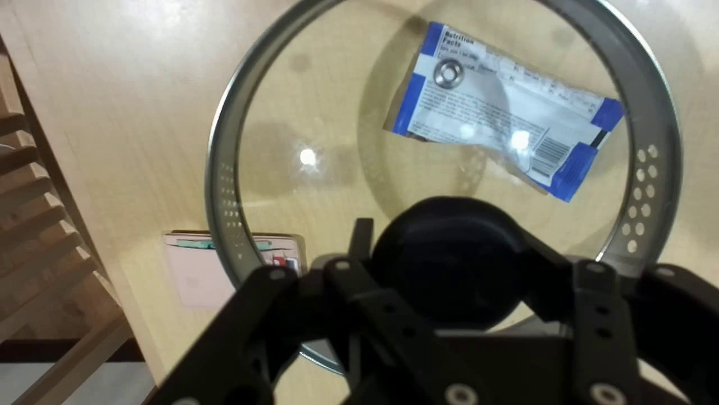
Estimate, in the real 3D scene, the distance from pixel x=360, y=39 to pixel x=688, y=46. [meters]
0.202 m.
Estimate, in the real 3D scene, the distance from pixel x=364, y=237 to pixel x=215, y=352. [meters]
0.068 m.
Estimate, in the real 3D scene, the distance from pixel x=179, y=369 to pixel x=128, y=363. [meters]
1.667 m.
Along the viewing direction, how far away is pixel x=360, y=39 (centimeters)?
26.6 cm.
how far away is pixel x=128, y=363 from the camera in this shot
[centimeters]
145.5 cm.
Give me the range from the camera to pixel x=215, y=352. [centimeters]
8.7 cm.
